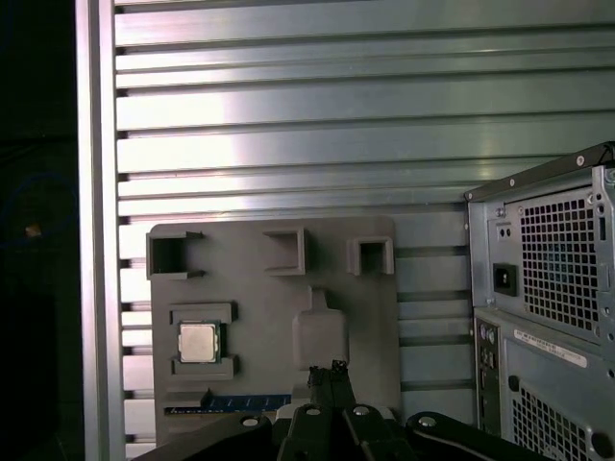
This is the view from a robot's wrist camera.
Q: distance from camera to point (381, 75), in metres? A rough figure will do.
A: The depth is 0.35 m.
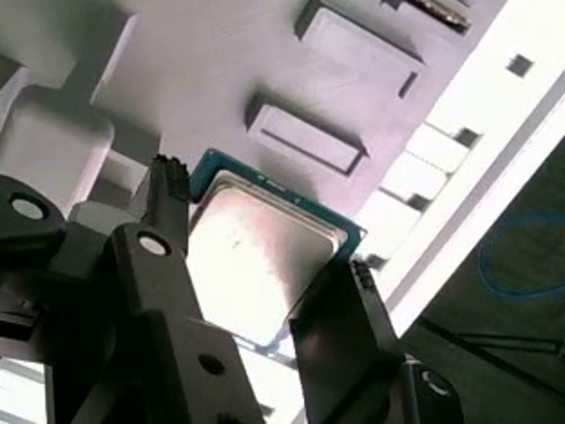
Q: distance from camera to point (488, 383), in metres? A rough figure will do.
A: The depth is 1.55 m.
